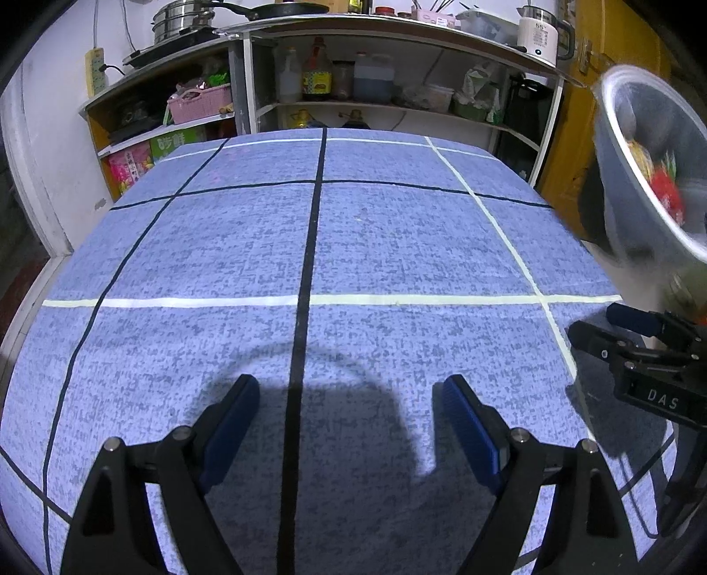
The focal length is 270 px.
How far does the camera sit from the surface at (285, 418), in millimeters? 108 millimeters
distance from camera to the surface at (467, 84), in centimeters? 70 centimeters
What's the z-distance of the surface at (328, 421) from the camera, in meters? 0.11 meters
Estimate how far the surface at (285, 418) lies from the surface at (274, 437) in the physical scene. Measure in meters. 0.01 meters
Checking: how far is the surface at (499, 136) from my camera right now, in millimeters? 951 millimeters
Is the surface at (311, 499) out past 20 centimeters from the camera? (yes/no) no
